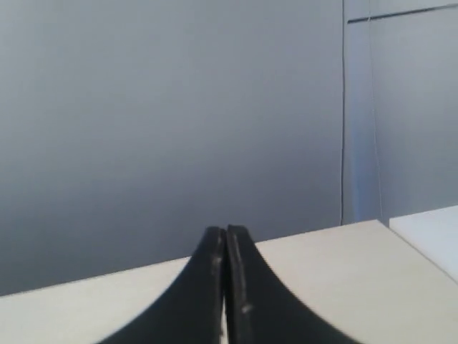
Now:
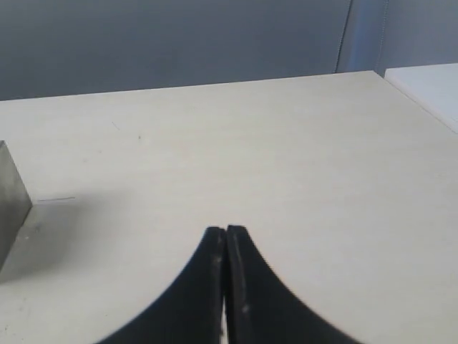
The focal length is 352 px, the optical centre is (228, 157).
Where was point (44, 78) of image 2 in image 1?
[65, 248]
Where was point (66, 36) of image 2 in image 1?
[88, 209]
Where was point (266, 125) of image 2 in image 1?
hidden
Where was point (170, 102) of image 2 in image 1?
hidden
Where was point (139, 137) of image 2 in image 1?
hidden
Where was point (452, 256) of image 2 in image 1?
out of view
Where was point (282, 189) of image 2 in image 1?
out of view
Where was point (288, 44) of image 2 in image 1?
[291, 195]
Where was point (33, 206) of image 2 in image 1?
out of view
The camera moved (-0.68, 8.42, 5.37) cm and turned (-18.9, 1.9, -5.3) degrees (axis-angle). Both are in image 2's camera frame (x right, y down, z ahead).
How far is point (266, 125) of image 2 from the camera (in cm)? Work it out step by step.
In image 1: hidden, so can't triangulate
Depth by eye ~ 52.8 cm
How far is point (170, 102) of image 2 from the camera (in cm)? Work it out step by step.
In image 1: hidden, so can't triangulate
Depth by eye ~ 60.1 cm
